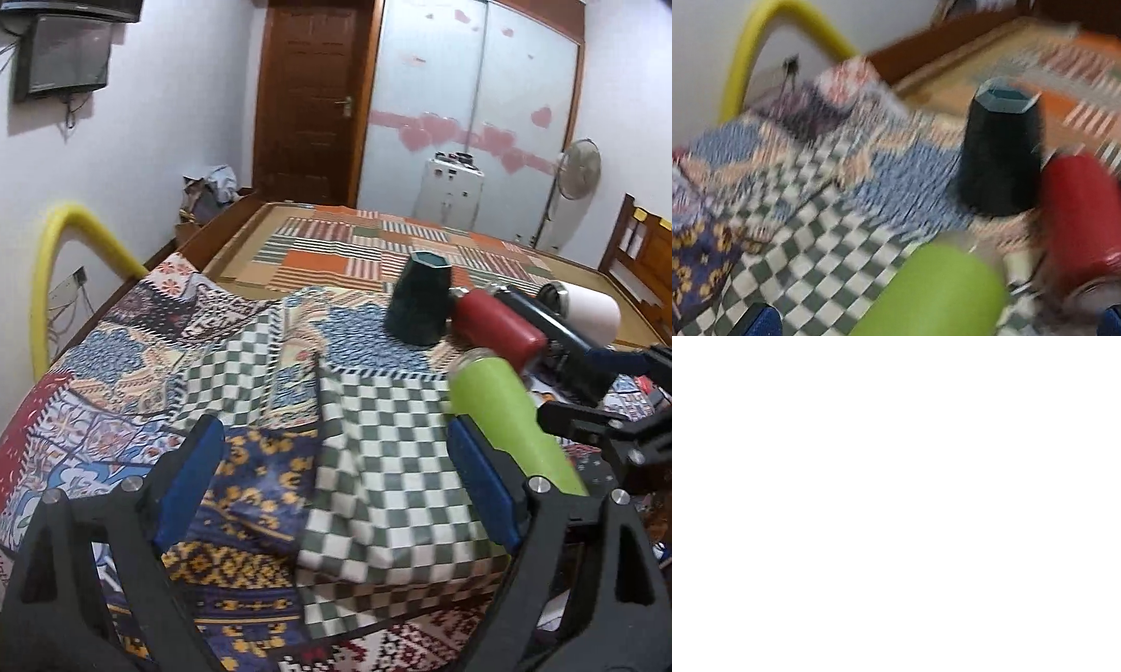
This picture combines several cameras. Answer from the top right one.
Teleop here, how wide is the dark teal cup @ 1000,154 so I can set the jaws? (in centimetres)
About 6.0 cm, judging by the image.
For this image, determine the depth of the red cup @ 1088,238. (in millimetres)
Approximately 196 mm.
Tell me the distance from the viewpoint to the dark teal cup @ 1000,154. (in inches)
About 10.5 in from the camera.
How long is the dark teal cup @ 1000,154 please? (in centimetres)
About 10.0 cm, I think.
